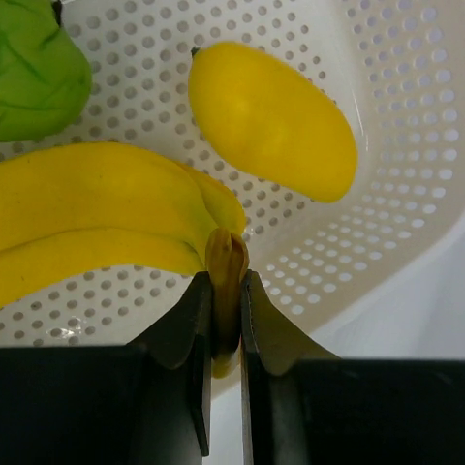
Operator: In camera depth, does carrying the green ball-like fruit located at (4, 70) to the white perforated basket located at (405, 67) take it farther from the lens or closer to the lens?
Robot: farther
Operator: If the white perforated basket located at (405, 67) were picked up and set down at the green ball-like fruit located at (4, 70), which way would it have moved across the image: left or right?
Robot: left
Operator: State whether the green ball-like fruit located at (4, 70) lies to the right or left of the yellow-orange oval fruit located at (264, 118) as seen in the image.
Robot: left
Operator: Is the gripper opening of 5 inches too narrow to fit around the yellow-orange oval fruit located at (264, 118)? (yes/no)
Robot: No.
